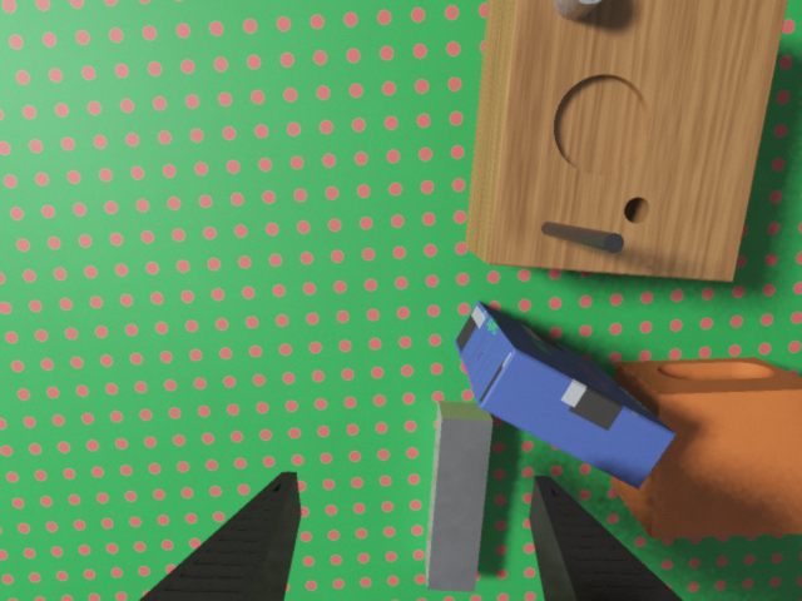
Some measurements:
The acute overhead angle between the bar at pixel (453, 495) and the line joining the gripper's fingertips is 86°.
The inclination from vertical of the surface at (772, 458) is 90°.
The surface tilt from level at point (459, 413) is 88°.
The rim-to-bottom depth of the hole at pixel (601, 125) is 0.003 m.
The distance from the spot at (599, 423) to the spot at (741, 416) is 0.077 m.
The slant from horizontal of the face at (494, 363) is 90°.
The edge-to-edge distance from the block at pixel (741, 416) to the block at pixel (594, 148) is 0.046 m.
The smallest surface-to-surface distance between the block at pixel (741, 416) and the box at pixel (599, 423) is 0.011 m.
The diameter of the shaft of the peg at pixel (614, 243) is 0.004 m.
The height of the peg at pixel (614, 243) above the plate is 0.052 m.
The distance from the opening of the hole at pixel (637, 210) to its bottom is 0.012 m.
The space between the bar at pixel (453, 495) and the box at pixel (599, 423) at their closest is 0.019 m.
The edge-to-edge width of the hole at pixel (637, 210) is 0.008 m.
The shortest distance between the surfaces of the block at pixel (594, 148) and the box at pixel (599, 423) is 0.023 m.
